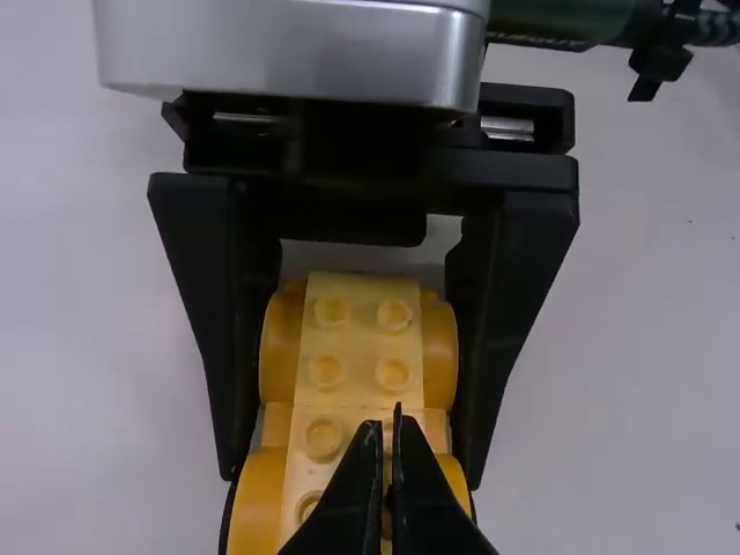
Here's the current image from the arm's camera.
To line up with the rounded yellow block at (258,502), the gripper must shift left.
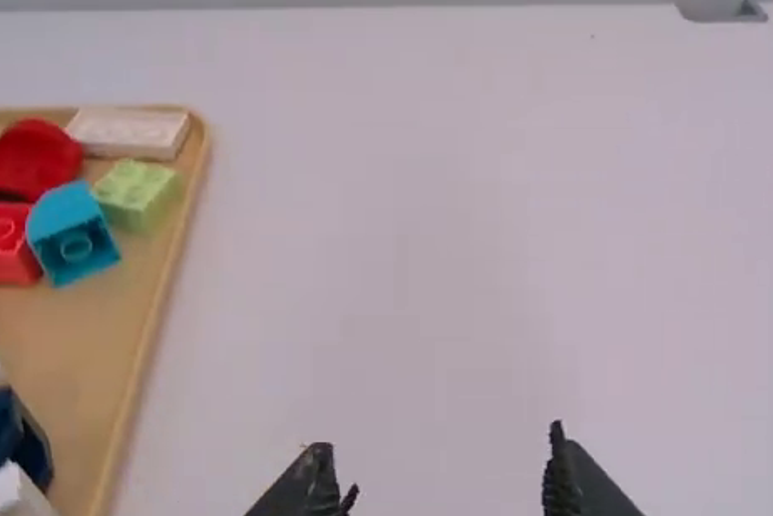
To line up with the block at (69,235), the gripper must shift left.
